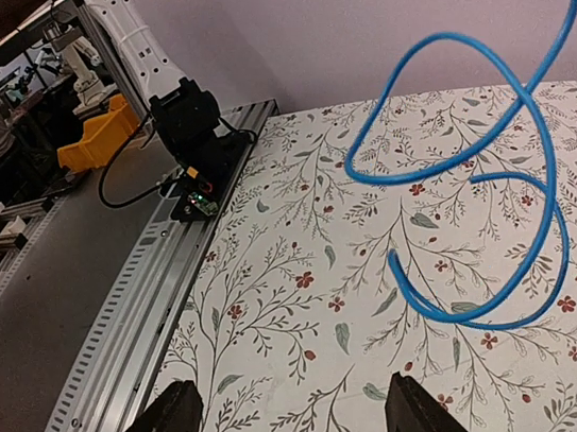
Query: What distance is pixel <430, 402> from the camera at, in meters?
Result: Estimated at 0.074 m.
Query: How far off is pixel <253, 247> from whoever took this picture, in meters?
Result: It's 0.412 m away.
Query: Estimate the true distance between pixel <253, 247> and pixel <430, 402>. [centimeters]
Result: Roughly 34.5 cm.
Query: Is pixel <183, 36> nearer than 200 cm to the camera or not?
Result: yes
